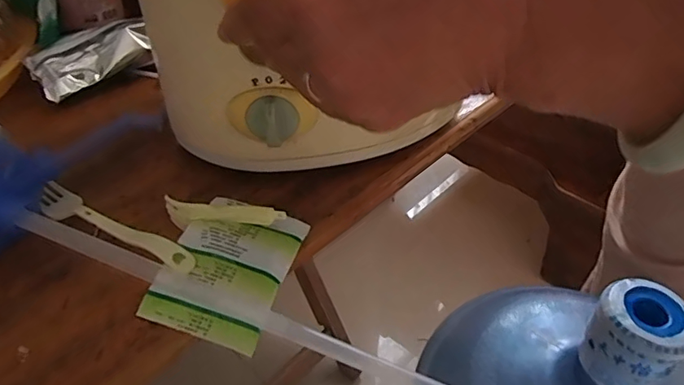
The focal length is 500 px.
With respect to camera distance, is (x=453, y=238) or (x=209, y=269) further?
(x=453, y=238)

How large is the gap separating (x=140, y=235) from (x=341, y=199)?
0.122m

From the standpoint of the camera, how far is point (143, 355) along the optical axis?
9.65 inches

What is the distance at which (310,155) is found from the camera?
1.075ft

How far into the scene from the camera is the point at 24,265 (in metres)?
0.287

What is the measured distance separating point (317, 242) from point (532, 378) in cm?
20.5

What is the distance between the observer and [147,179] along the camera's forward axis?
0.341 metres

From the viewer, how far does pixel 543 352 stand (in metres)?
0.392

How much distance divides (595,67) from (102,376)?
0.245 metres

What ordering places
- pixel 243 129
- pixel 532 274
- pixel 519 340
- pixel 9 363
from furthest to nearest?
pixel 532 274
pixel 519 340
pixel 243 129
pixel 9 363

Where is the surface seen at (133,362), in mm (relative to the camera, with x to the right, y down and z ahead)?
(-100, 82, 242)

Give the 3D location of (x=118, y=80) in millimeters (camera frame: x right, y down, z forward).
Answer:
(-193, -97, 437)

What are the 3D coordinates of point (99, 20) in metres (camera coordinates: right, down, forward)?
(-0.236, -0.167, 0.494)

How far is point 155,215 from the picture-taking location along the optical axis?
31.6cm

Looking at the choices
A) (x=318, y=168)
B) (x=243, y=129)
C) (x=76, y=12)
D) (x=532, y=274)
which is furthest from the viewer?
(x=532, y=274)

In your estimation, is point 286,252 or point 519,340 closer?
point 286,252

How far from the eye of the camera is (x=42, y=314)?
10.43 inches

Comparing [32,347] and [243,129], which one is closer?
[32,347]

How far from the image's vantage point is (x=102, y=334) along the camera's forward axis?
25.2cm

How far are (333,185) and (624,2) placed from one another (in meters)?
0.207

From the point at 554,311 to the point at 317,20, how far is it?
1.159ft

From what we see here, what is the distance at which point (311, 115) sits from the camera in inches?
12.25
